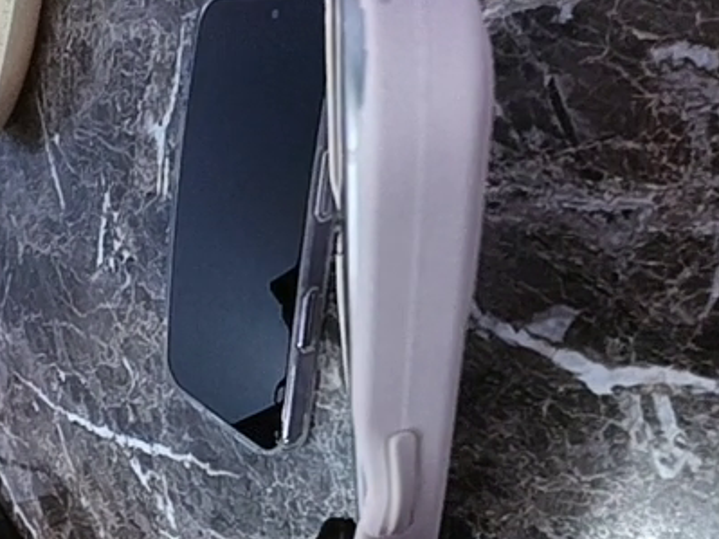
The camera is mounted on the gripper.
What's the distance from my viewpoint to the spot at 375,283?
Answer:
Around 0.057 m.
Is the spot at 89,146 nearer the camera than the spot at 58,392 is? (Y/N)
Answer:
Y
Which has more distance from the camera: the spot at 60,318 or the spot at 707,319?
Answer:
The spot at 60,318, by depth.
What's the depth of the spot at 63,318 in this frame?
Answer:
I'd estimate 0.329 m.
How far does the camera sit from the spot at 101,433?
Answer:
About 0.311 m.
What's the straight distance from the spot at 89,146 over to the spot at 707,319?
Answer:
Approximately 0.285 m.
